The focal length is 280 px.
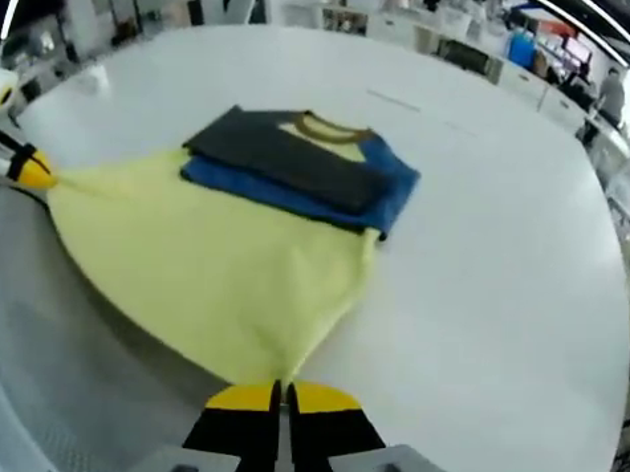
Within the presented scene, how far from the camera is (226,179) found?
0.345 metres

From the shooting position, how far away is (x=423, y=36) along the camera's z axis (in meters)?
2.097

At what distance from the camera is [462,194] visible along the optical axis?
0.381 m

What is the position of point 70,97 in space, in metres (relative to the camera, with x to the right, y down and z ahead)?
(-0.949, -0.598, 0.707)

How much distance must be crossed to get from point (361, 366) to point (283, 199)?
203 millimetres

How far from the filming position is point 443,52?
2586 mm

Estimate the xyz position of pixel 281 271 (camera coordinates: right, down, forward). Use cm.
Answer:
(-2.8, 3.0, 23.7)

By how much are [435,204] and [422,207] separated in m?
0.024

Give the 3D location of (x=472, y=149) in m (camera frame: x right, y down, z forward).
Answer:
(0.310, -0.173, 0.471)

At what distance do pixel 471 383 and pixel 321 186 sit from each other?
0.280 m

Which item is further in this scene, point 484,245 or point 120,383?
point 484,245

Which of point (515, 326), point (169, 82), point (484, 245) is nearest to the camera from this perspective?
point (515, 326)

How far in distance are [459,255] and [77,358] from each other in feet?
1.479

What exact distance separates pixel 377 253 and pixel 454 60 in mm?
3380

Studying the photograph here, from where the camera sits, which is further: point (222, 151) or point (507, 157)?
point (507, 157)

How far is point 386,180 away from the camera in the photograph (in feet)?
1.192

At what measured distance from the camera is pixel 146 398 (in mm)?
190

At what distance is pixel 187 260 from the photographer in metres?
0.233

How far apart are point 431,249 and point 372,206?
0.088 metres

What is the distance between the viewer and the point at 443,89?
663 millimetres

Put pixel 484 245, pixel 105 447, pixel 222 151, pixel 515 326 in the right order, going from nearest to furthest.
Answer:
pixel 105 447
pixel 515 326
pixel 484 245
pixel 222 151

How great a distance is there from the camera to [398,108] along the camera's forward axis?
0.537m
